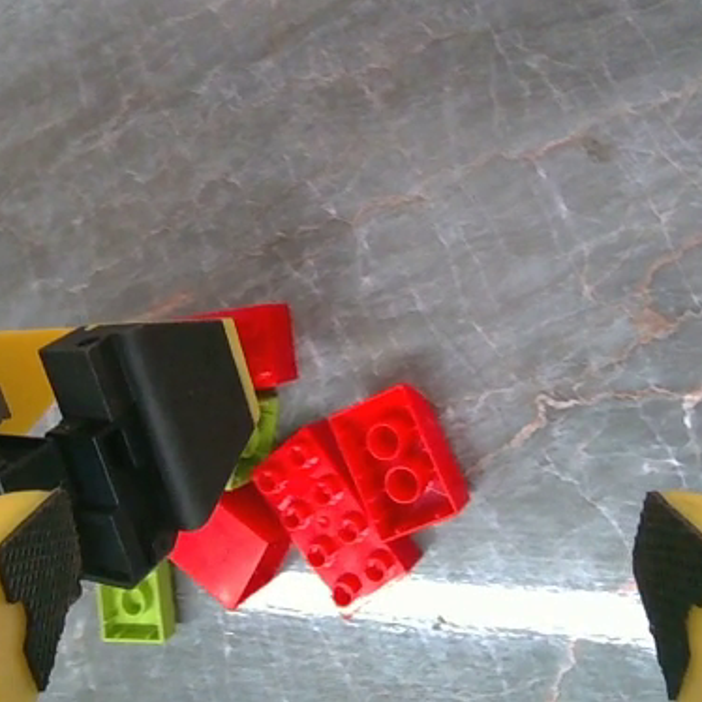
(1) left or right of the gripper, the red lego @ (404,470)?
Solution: right
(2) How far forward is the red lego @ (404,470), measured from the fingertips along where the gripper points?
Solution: roughly 0.131 metres
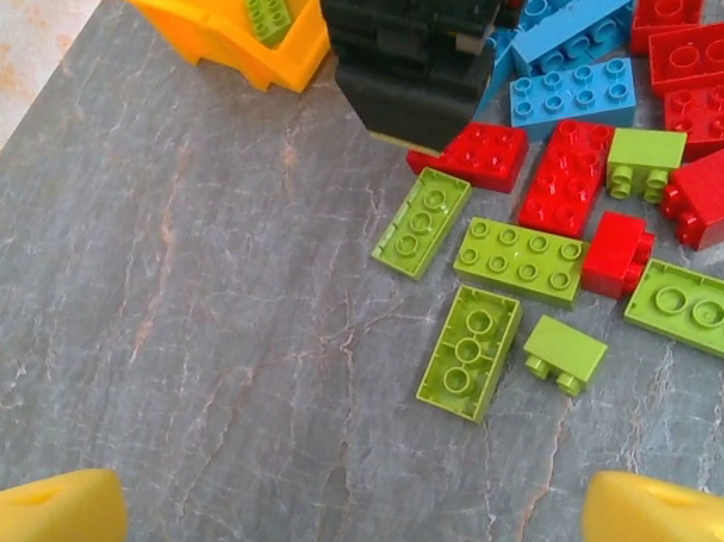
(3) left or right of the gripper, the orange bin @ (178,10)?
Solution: left
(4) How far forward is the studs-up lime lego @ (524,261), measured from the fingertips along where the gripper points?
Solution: roughly 0.194 metres
